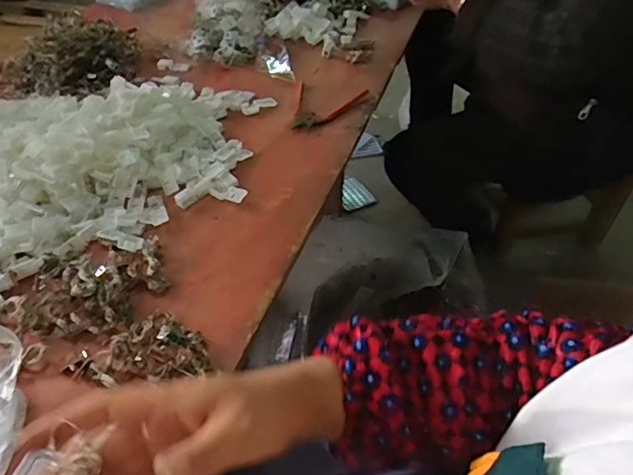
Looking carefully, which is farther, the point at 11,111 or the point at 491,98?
the point at 491,98

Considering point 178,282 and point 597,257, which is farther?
point 597,257

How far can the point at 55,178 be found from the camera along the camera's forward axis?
616 millimetres

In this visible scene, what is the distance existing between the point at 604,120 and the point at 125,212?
79.8cm

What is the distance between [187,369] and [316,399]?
19.3 cm

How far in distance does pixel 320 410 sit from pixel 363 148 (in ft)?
4.616

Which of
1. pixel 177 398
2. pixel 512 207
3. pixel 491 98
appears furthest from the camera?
pixel 512 207

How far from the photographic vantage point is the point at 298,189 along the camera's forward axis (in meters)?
0.670

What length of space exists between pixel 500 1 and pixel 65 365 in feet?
2.659

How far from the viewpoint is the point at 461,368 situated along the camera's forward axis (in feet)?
1.116

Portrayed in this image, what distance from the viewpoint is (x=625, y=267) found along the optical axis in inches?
54.72

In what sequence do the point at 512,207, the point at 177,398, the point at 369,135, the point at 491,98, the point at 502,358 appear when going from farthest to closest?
the point at 369,135 > the point at 512,207 > the point at 491,98 > the point at 502,358 > the point at 177,398

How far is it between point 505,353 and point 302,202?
1.149 feet

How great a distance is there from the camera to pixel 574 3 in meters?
0.788

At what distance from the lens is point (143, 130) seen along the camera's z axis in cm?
67.5

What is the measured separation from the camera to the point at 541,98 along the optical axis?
92.0cm

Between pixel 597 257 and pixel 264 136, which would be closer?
pixel 264 136

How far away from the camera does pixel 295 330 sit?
116.0 cm

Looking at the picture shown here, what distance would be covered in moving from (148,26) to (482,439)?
958mm

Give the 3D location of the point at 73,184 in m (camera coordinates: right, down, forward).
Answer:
(-0.305, -0.067, 0.629)

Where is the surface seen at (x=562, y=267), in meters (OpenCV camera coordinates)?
(0.612, 0.076, 1.342)

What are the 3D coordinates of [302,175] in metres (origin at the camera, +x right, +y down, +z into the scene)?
(-0.019, -0.082, 0.690)

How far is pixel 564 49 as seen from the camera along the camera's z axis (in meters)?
0.791
